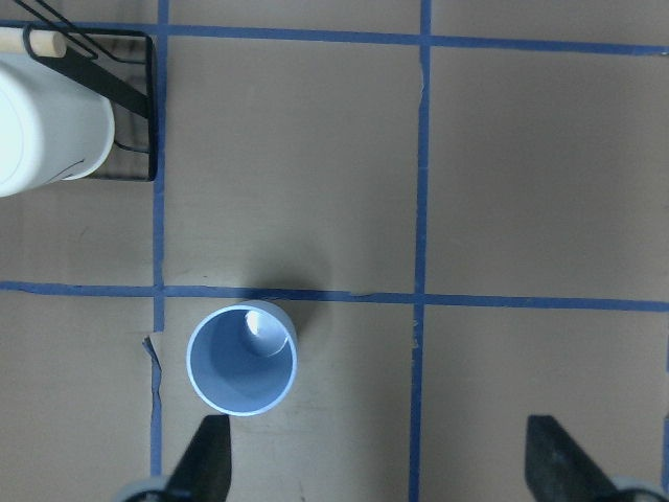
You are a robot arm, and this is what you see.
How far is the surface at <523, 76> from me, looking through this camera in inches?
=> 16.9in
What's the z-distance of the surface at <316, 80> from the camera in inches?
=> 16.8in
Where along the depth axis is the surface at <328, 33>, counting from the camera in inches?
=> 16.7in
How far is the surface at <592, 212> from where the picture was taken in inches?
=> 17.3in
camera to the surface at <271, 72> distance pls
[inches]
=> 16.7in
